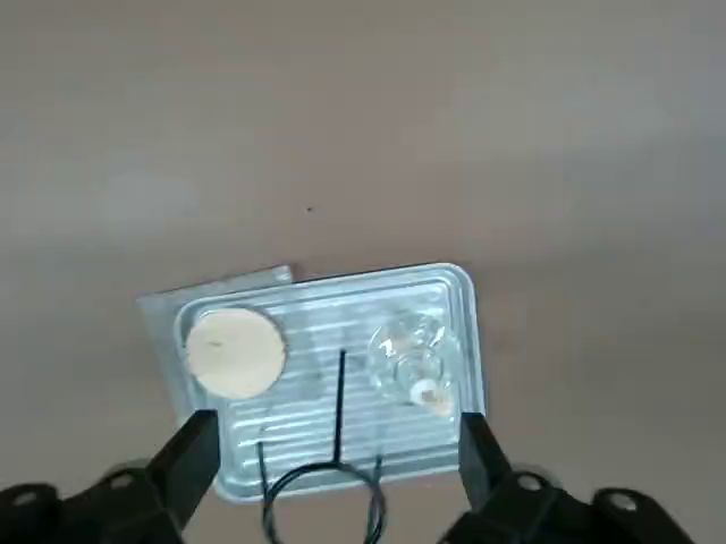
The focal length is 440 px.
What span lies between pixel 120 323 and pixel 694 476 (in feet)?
1.886

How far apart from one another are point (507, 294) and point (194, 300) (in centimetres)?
27.4

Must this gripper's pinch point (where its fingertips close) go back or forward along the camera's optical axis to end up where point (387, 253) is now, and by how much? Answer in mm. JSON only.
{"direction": "forward", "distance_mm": 227}

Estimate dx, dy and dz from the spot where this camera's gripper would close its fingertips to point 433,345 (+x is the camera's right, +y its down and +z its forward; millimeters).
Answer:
(71, 10, 243)

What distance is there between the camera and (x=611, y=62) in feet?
1.176

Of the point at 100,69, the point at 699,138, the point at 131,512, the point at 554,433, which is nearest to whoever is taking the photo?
the point at 131,512

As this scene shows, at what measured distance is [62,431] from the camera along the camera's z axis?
0.401 m

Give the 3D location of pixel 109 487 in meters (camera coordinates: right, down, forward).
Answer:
(-0.056, 0.046, 0.096)

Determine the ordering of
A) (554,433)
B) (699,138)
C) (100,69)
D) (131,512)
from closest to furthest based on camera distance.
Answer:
(131,512)
(100,69)
(699,138)
(554,433)

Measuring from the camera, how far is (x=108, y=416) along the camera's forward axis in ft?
1.314

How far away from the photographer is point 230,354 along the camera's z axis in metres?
0.380

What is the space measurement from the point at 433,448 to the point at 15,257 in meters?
0.406

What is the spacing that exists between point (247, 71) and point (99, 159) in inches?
5.53

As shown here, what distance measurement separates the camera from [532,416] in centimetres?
42.1

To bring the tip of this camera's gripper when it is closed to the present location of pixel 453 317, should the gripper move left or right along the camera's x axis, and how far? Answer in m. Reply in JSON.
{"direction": "right", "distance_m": 0.087}

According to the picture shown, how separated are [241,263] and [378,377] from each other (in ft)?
0.524

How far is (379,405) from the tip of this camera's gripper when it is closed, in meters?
0.262

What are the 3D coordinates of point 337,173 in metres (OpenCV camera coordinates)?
(-0.023, -0.087, 0.367)

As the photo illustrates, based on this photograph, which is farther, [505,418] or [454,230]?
[505,418]

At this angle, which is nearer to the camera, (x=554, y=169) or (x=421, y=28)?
(x=421, y=28)

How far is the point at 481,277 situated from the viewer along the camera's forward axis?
1.283 ft

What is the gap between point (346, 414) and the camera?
0.408m

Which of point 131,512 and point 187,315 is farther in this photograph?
point 187,315

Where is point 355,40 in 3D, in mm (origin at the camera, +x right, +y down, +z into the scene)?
(-7, -188, 346)

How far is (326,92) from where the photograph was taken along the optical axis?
35.3 cm

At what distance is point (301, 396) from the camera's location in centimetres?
40.2

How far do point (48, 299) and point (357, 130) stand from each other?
0.991ft
